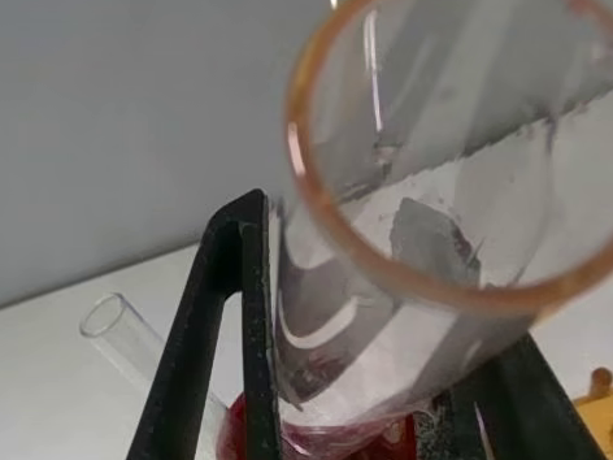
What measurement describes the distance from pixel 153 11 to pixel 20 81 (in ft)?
0.229

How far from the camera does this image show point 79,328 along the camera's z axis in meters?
0.472

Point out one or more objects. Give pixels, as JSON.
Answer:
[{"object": "tube", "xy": [475, 133]}]

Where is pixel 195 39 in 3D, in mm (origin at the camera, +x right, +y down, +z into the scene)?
(-51, -86, 379)

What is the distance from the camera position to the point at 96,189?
438mm

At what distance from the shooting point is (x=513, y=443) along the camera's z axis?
0.297ft

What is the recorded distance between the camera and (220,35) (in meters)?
0.381

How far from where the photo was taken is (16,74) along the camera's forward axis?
0.369 m

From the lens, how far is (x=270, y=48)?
15.49 inches

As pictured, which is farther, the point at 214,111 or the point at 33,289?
the point at 33,289

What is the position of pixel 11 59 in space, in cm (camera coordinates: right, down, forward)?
(-13.0, -7.5, 36.1)

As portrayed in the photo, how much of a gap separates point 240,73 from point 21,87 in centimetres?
10.2

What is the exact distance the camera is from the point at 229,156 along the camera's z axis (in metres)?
0.444

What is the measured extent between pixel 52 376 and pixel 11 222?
0.295 feet

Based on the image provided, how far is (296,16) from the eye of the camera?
382mm

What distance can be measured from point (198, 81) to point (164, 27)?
0.036 meters
